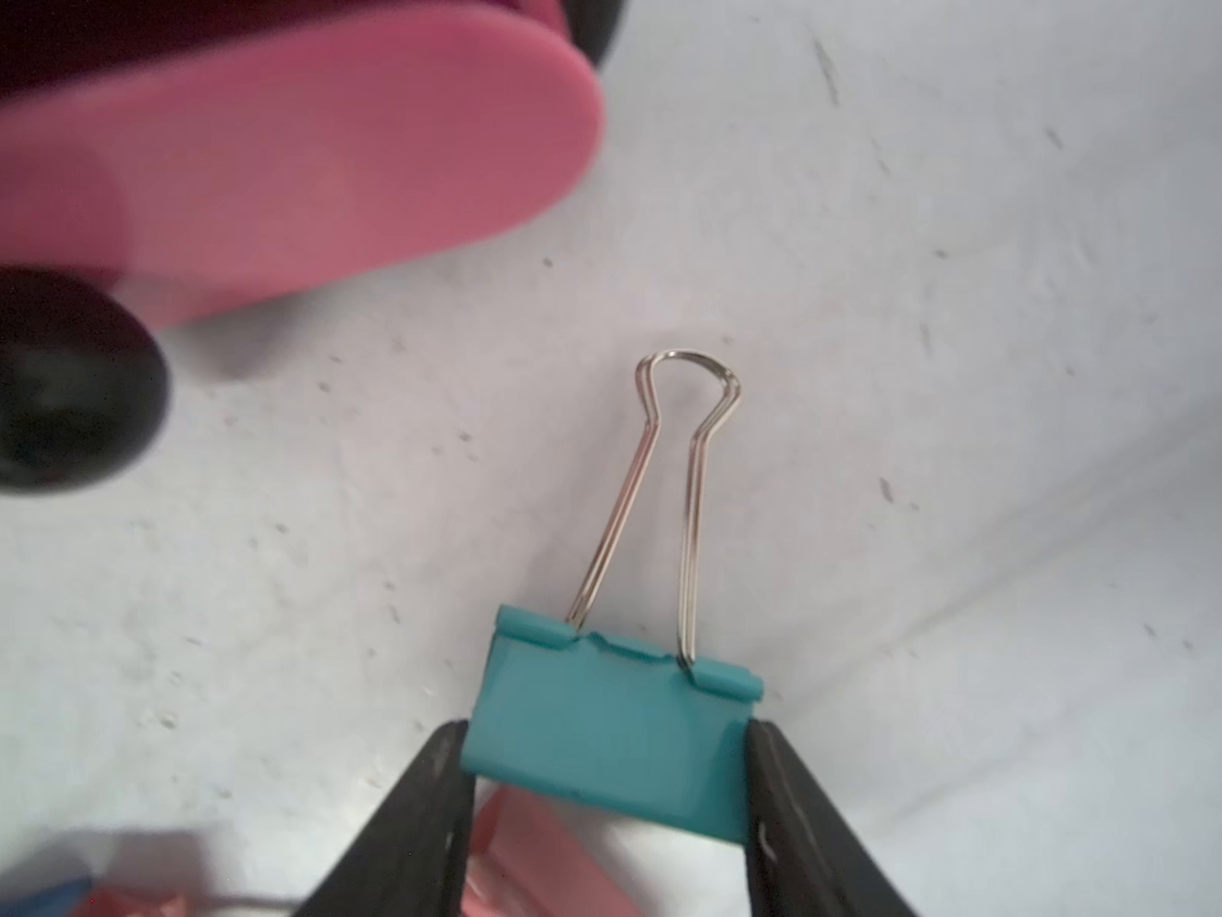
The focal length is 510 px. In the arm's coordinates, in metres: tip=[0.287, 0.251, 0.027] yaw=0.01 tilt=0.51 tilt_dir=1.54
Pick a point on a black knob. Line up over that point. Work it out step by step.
Black knob: pixel (27, 367)
Where the gripper would land: (610, 729)
Gap right in the picture ≈ -0.073 m
Gap up in the picture ≈ 0.060 m
Picture right, in the arm's axes = (cos(yaw), sin(yaw)) = (cos(0.01), sin(0.01)) = (1.000, 0.010)
Picture up, in the arm's axes = (-sin(yaw), cos(yaw)) = (-0.010, 1.000)
Move = gap right × picture right + gap up × picture up = -0.073 × (1.000, 0.010) + 0.060 × (-0.010, 1.000) = (-0.074, 0.059) m
Target = tip + move = (0.287, 0.251) + (-0.074, 0.059) = (0.213, 0.310) m
Length of the move = √((-0.074)² + 0.059²) = 0.095 m
Lined up to begin with (within 0.02 m)? 0.095 ≥ 0.02, so no
